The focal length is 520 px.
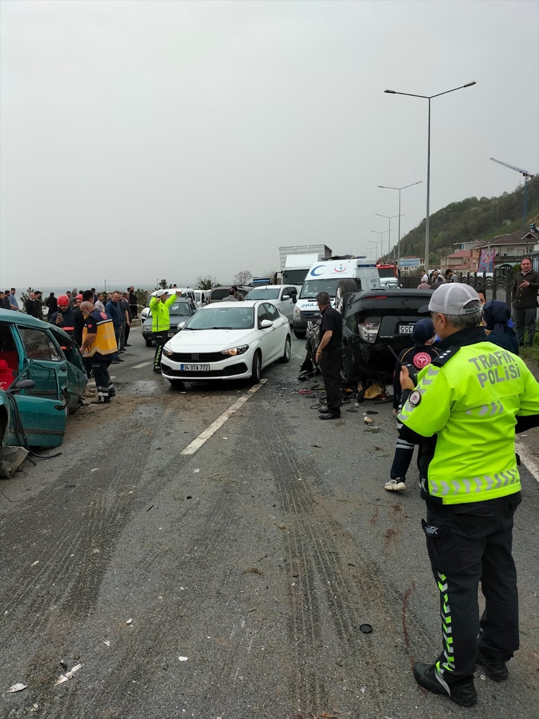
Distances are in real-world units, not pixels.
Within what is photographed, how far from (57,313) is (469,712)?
39.9ft

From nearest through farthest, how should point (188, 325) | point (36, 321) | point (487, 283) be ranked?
1. point (36, 321)
2. point (188, 325)
3. point (487, 283)

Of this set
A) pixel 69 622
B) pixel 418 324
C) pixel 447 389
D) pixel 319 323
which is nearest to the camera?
pixel 447 389

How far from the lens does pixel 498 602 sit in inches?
96.1

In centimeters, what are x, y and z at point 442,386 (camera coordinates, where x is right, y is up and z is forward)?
(74, -11, 221)

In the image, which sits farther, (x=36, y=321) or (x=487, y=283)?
(x=487, y=283)

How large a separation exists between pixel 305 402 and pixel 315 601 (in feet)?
18.3

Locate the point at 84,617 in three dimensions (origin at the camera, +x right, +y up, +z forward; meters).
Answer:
(-1.09, -1.52, 3.07)

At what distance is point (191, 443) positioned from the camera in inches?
256

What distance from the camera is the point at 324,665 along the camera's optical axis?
2.62 metres

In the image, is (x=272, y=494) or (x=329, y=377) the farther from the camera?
(x=329, y=377)

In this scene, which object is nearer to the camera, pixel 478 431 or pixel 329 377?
pixel 478 431

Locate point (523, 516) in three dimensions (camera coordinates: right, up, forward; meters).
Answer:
(2.11, -1.30, 4.32)

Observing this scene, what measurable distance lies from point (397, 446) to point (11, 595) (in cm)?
335

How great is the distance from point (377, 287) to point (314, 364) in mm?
10041

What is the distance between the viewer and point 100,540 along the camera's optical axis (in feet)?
13.2

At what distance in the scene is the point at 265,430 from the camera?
7082mm

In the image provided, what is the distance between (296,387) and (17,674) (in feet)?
24.9

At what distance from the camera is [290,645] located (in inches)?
109

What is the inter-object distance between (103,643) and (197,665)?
1.90 feet

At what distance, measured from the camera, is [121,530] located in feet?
13.7

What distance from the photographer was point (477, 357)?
88.7 inches

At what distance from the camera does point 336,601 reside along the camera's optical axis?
3.17 m
